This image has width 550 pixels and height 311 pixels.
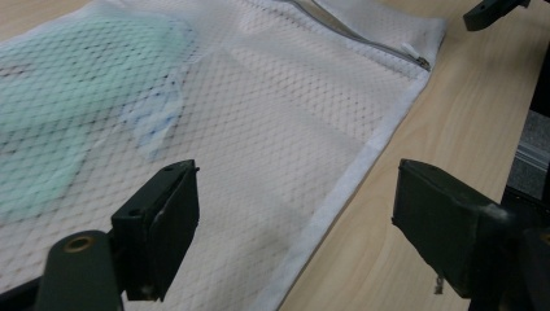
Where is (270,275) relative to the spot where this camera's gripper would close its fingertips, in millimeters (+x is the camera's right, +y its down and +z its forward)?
(-12, 55, 33)

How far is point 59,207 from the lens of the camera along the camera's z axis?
15.3 cm

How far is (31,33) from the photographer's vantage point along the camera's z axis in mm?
206

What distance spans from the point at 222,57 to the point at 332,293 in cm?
18.8

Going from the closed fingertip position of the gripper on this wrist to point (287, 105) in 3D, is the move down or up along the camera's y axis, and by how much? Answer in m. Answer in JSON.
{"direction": "up", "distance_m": 0.046}

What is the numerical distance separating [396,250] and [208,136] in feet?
0.449

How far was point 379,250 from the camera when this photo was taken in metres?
0.158

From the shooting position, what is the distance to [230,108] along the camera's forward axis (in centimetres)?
20.8

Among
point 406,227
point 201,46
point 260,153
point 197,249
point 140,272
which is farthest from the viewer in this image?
point 201,46

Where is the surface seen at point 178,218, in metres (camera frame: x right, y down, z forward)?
(-0.028, 0.018, 0.080)

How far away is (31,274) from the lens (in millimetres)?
138

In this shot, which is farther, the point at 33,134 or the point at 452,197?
the point at 33,134

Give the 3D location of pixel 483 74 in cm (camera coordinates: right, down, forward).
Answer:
(19.3, -7.5, 25.9)

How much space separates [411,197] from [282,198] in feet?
0.303

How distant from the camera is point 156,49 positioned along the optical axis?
20.9 cm

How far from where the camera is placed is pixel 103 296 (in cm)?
4.8

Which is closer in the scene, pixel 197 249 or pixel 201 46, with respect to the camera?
pixel 197 249

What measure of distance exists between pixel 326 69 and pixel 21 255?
0.235 meters

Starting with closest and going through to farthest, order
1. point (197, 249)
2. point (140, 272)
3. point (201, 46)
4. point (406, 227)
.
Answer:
point (140, 272) → point (406, 227) → point (197, 249) → point (201, 46)

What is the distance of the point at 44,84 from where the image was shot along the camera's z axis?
0.182 meters

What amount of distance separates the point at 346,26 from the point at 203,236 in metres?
0.240

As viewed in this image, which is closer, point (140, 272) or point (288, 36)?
point (140, 272)

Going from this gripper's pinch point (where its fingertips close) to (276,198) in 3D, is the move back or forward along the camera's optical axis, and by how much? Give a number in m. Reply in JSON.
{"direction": "forward", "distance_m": 0.058}

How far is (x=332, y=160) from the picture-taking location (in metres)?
0.190

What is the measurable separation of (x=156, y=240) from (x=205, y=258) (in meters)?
0.089

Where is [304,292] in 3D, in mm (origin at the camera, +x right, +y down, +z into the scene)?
(15, 70, 143)

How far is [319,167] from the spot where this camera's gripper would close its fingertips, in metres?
0.075
